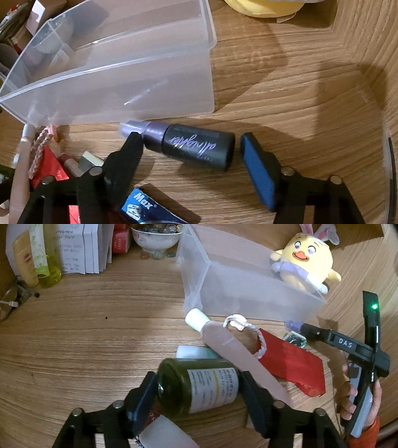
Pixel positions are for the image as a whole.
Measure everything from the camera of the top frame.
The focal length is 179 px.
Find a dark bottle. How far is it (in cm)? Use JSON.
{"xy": [194, 145], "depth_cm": 10.8}
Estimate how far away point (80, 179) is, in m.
0.063
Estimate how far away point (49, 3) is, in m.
0.221
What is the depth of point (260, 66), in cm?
16.1
